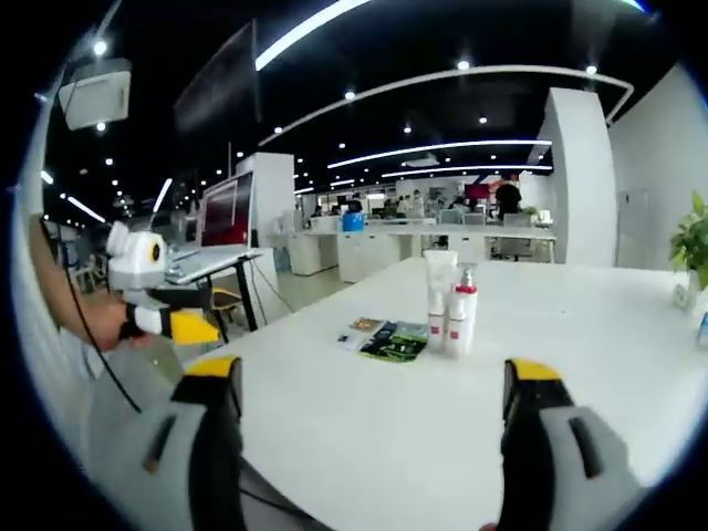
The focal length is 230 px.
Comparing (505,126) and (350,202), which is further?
(350,202)

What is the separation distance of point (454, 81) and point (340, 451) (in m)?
3.63

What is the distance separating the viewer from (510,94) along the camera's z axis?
232.9 cm

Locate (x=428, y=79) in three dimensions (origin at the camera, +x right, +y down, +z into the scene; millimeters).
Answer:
(738, -2265, 2206)

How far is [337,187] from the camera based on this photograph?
17.685 feet

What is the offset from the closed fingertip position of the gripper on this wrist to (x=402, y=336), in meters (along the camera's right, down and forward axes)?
(0.056, 0.107, 0.336)

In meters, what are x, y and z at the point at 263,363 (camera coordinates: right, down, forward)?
(-0.208, 0.204, 0.387)

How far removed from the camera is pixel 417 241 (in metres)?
3.68

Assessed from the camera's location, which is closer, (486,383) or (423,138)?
(486,383)

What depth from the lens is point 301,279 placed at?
3.81m

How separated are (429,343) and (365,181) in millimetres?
5317

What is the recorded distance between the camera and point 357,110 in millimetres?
3405

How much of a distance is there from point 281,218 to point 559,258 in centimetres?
458.4

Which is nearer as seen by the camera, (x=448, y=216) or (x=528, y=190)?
(x=448, y=216)

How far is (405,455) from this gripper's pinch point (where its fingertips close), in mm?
182

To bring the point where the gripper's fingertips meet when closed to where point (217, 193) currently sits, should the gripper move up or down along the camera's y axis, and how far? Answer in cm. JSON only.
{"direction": "up", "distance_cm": 28.9}

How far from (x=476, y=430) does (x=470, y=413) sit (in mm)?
33

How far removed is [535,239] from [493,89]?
2289mm

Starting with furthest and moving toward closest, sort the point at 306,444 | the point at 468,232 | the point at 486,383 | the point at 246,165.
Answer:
1. the point at 246,165
2. the point at 468,232
3. the point at 486,383
4. the point at 306,444

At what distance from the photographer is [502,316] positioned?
1.607ft

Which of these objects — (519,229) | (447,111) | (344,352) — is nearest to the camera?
(344,352)

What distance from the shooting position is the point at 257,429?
0.736 ft

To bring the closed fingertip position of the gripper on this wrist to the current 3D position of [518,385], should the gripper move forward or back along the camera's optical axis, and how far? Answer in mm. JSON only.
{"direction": "back", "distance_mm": 60}

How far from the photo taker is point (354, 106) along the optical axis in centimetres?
327.3

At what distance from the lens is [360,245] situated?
3.20 meters

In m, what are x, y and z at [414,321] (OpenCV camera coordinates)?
(0.106, 0.149, 0.536)

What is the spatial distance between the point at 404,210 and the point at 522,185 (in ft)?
10.46
